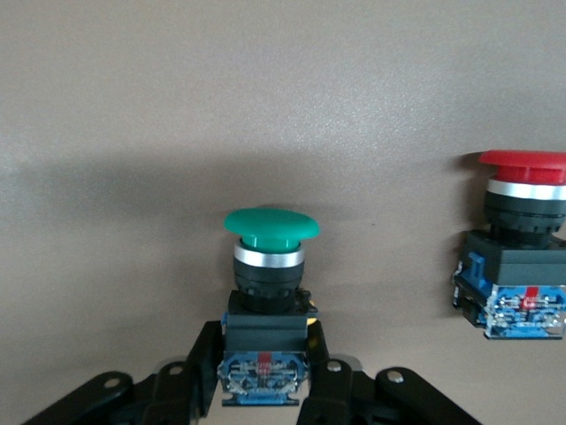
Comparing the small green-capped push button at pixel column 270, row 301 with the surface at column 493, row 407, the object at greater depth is the surface at column 493, row 407.
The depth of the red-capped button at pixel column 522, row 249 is 5.3 inches.
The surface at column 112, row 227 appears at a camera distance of 6.1 inches.
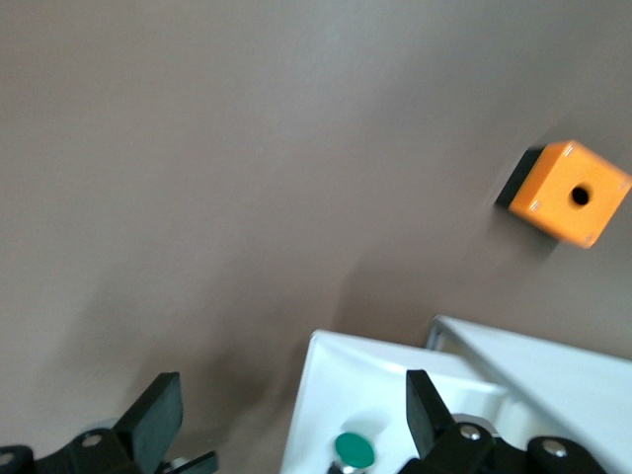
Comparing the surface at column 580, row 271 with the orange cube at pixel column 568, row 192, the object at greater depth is the surface at column 580, row 271.
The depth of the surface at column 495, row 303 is 17.2 inches.
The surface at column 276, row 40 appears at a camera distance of 14.8 inches.
